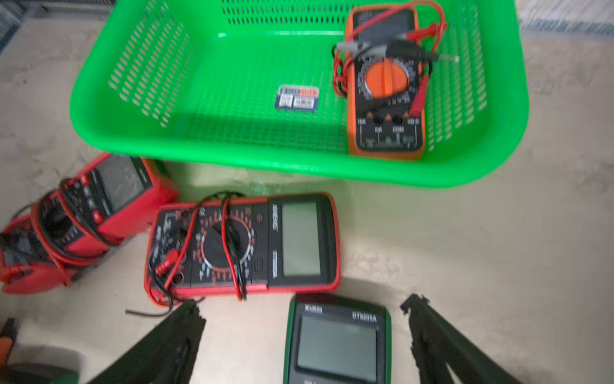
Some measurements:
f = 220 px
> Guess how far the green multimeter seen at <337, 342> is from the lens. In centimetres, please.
That's 17.9cm.
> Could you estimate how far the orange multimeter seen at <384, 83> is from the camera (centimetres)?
The depth is 22.1cm.
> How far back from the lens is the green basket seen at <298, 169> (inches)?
6.1in, roughly.
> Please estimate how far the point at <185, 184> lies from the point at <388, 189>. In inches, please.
Best guess: 9.6in.
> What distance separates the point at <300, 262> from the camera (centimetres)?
The depth is 19.7cm.
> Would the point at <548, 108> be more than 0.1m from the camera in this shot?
yes
